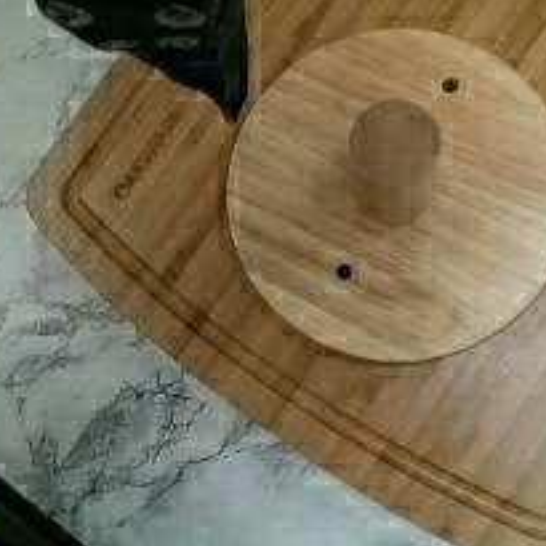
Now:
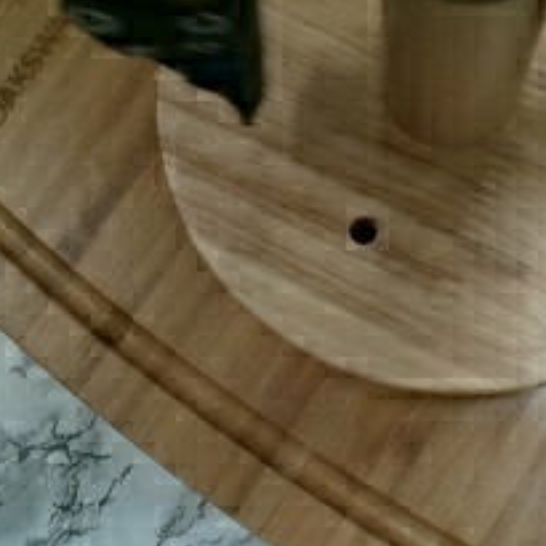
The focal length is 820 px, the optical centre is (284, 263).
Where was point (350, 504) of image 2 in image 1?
[335, 424]
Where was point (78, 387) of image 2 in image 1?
[177, 356]
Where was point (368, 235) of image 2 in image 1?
[347, 274]
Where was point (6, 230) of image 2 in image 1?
[130, 261]
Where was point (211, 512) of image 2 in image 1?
[255, 429]
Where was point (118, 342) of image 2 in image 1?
[199, 330]
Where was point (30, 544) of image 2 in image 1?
[145, 449]
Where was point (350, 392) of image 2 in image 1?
[336, 361]
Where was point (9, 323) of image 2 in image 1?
[136, 317]
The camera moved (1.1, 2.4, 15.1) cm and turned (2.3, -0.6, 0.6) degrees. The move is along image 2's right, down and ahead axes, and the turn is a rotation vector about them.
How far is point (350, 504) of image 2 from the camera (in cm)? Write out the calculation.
Match in image 1: (335, 424)
Lens distortion: small
Without the rotation = (335, 424) rotated by (-2.3, 0.6, -0.6) degrees = (346, 458)
Parallax in y = 458 − 504 = -46 px
Pixels from centre = 458 − 263 = 195 px
Depth = (focal length × move down − pixels from centre × move ahead) ÷ parallax = (820 × 2.4 − 195 × 15.1) ÷ (-46) = (1968 − 2944.5) ÷ (-46) = -976.5 ÷ (-46) = 21.2 cm
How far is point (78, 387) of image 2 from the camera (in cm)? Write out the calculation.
Match in image 1: (177, 356)
Lens distortion: small
Without the rotation = (177, 356) rotated by (-2.3, 0.6, -0.6) degrees = (186, 390)
Parallax in x = 186 − 78 = 108 px
Pixels from centre = 186 − 284 = -98 px
Depth = (focal length × move right − pixels from centre × move ahead) ÷ parallax = (820 × 1.1 − (-98) × 15.1) ÷ 108 = (902 − (-1479.8)) ÷ 108 = 2381.8 ÷ 108 = 22.1 cm
